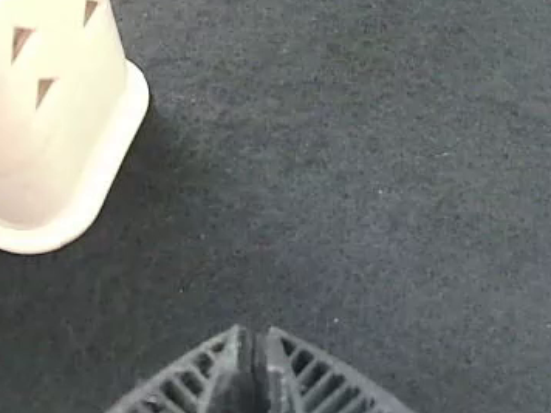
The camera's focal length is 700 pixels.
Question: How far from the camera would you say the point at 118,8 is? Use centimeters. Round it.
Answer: 23 centimeters

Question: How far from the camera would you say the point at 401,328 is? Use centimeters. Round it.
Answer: 17 centimeters

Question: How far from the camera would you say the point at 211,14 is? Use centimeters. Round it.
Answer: 23 centimeters

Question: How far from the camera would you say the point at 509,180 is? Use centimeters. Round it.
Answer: 20 centimeters

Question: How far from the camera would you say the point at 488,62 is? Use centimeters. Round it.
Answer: 22 centimeters

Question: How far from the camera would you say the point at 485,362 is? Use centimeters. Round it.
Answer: 17 centimeters

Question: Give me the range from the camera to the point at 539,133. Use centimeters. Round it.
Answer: 20 centimeters

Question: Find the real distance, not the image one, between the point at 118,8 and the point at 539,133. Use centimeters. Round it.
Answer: 14 centimeters

